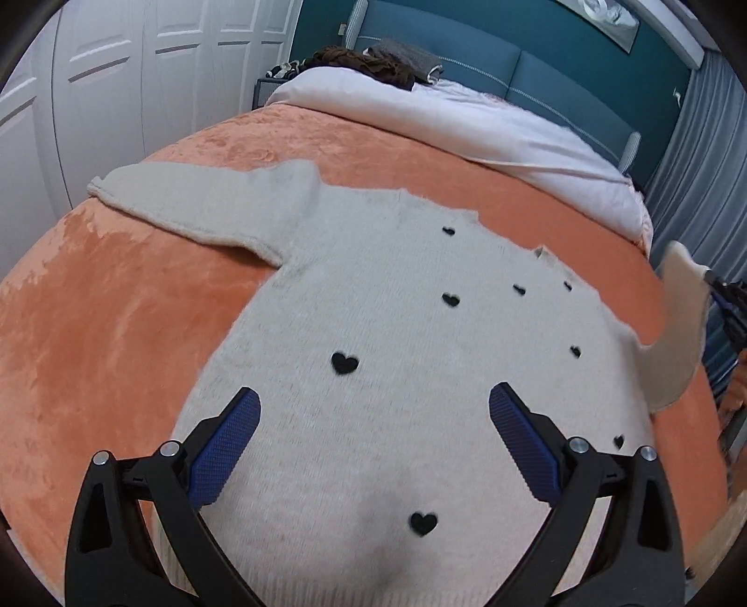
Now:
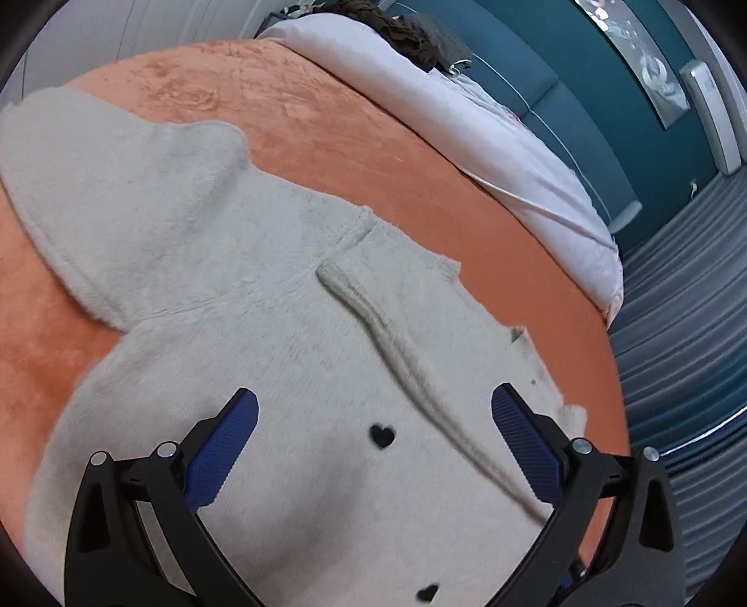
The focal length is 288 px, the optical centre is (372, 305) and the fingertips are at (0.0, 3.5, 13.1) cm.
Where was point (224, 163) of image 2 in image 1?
[311, 180]
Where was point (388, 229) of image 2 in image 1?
[421, 200]
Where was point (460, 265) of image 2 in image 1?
[477, 213]
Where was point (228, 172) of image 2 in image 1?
[314, 186]
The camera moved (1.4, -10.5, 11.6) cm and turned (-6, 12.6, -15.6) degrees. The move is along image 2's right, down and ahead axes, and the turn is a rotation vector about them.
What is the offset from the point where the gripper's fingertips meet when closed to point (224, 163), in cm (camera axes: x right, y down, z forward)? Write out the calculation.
Match in image 1: (311, 180)
Lens distortion: too large to triangulate
Estimated depth ≈ 19.2 cm
Right of the camera ≈ -12.1 cm
Down from the camera ≈ -11.6 cm
Offset = (right, down, depth) − fingertips = (-12.1, -11.6, 19.2) − (0.0, 3.5, 13.1) = (-12.1, -15.1, 6.1) cm
Between the fingers? no
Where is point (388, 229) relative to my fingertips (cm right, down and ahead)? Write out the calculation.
Match in image 1: (421, 200)
Lens distortion: too large to triangulate
Estimated depth ≈ 28.5 cm
Right of the camera ≈ 1.5 cm
Down from the camera ≈ -7.8 cm
Offset = (right, down, depth) − fingertips = (1.5, -7.8, 28.5) − (0.0, 3.5, 13.1) = (1.5, -11.3, 15.4) cm
Between the fingers? no
